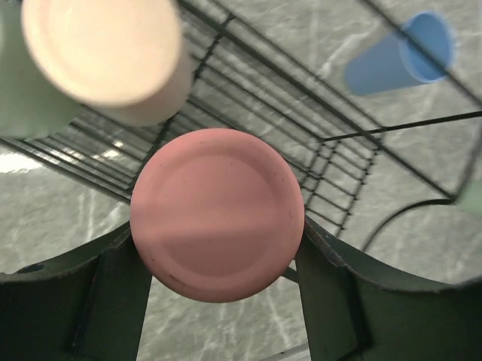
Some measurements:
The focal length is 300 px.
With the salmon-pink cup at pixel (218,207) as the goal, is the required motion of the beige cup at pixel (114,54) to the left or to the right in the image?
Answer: right
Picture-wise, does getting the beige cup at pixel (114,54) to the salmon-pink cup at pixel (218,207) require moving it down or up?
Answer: down
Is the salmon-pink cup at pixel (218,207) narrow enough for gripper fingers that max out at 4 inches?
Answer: yes
